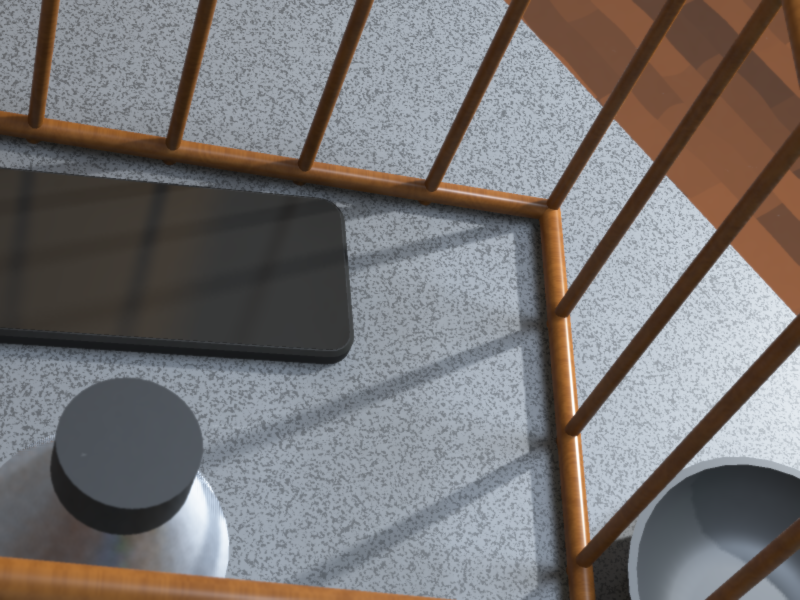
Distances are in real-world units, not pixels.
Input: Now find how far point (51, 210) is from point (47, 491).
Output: 21.8 cm
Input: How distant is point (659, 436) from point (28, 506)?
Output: 28.6 cm
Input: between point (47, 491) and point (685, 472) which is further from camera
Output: Point (685, 472)
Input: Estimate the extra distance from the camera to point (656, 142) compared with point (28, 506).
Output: 135.7 cm
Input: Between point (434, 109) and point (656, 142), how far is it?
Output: 111.2 cm
